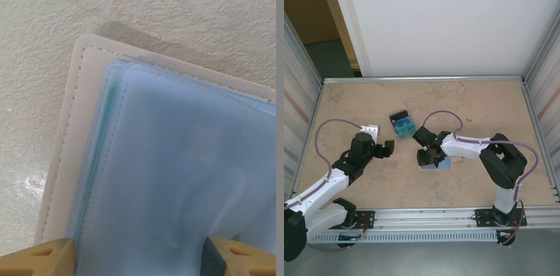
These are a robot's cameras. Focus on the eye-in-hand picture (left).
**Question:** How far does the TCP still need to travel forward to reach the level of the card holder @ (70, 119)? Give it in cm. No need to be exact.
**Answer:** 2 centimetres

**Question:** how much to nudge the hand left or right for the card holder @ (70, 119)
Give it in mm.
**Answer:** left: 24 millimetres

